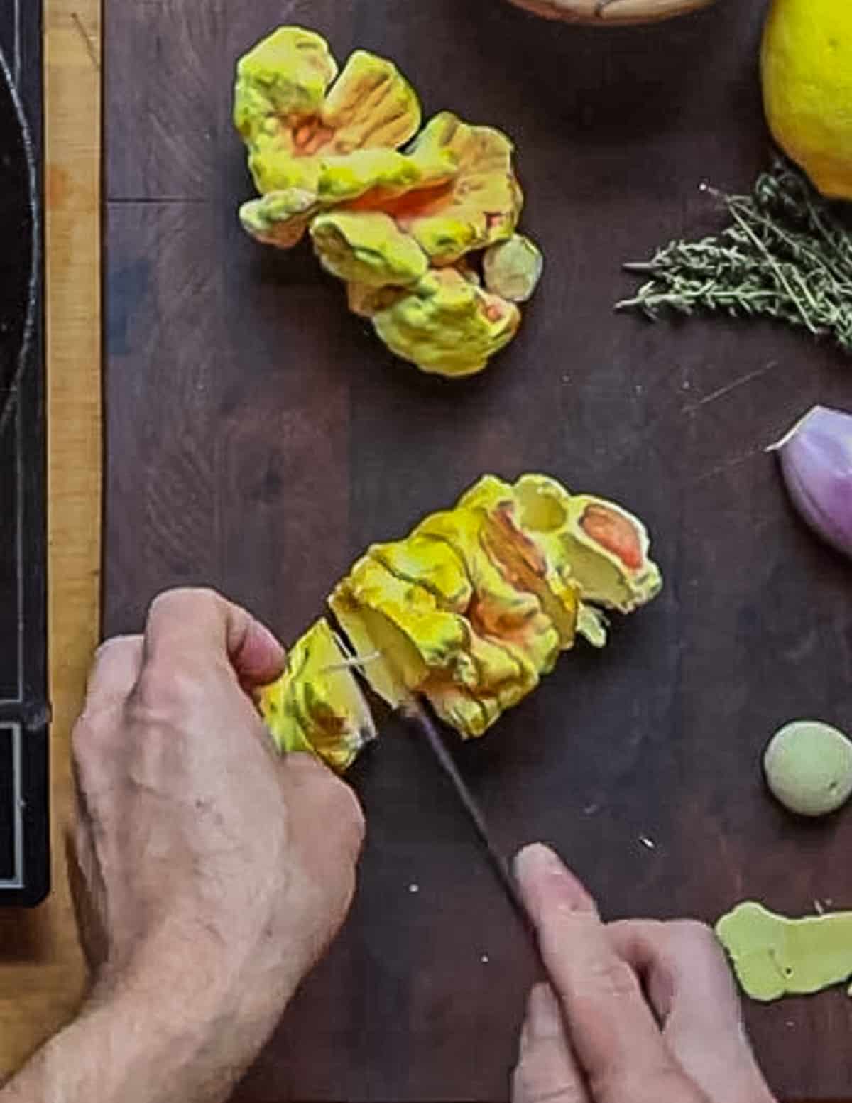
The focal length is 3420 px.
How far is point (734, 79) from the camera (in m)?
1.089
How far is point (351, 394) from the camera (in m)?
1.087
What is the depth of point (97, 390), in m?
1.083
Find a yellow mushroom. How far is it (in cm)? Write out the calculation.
Location: (467, 610)
Edge pixels: (269, 719), (632, 518)
Span in the image = √((632 - 269)² + (719 - 518)²) = 415 px
Physical span ≈ 12.9 cm
Depth = focal length · physical span / span in the image = 3420 · 12.9 / 415 = 106.3 cm
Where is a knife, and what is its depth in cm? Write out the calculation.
Location: (467, 803)
Edge pixels: (408, 690), (536, 947)
Span in the image = √((536 - 408)² + (947 - 690)²) = 287 px
Physical span ≈ 9.1 cm
Depth = focal length · physical span / span in the image = 3420 · 9.1 / 287 = 108.4 cm
